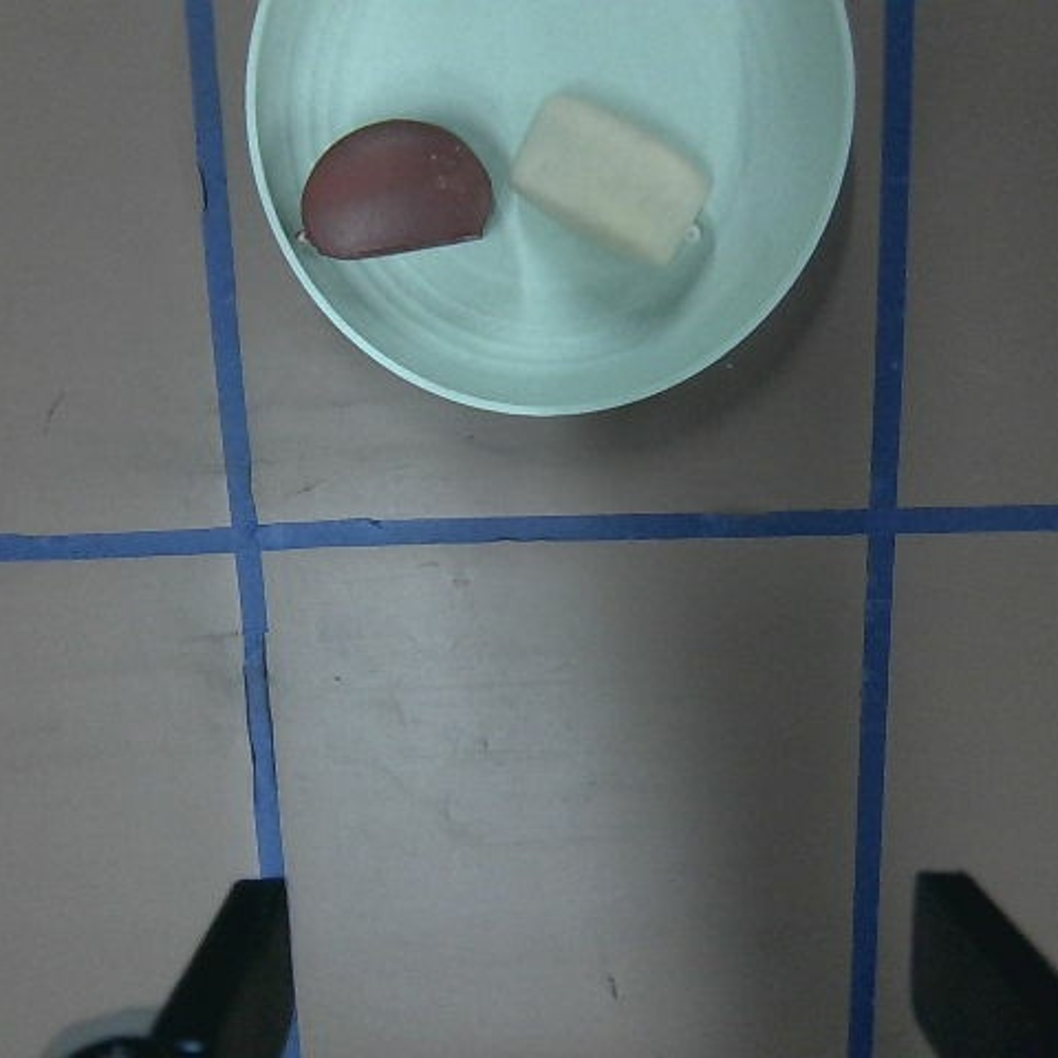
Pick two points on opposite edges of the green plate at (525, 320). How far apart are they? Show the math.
True size ≈ 18.9 cm
Opposite edges: (265, 207), (832, 207)
Apparent size = 832 − 265 = 567 px
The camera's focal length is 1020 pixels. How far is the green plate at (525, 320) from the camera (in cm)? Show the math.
Depth = focal length × true size / apparent size = 1020 × 18.9 / 567 = 34.0 cm
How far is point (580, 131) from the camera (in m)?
0.328
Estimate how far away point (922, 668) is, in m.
0.392
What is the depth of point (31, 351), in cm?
38.2
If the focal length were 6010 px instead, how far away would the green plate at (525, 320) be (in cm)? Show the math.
Depth = focal length × true size / apparent size = 6010 × 18.9 / 567 = 200.3 cm
